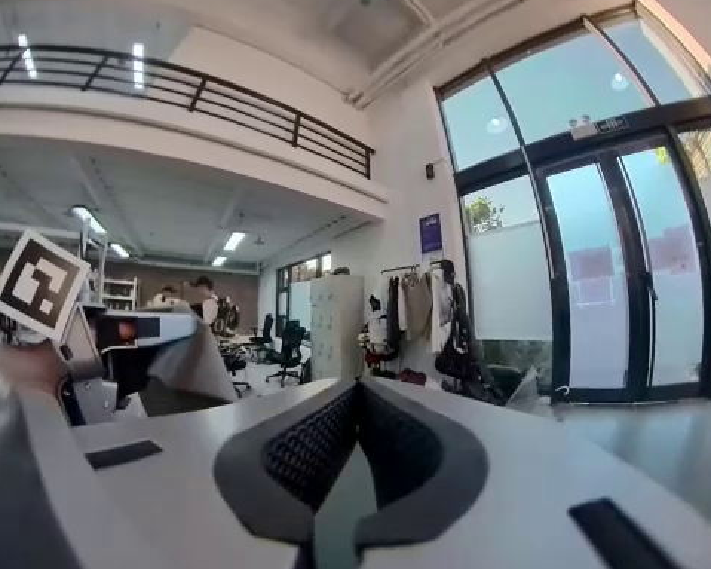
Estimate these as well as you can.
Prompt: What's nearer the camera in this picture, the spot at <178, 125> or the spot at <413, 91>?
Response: The spot at <178, 125>.

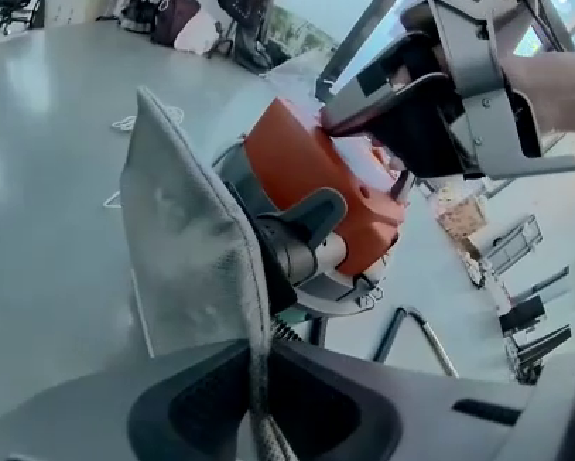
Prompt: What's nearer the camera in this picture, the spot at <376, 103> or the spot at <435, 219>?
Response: The spot at <376, 103>.

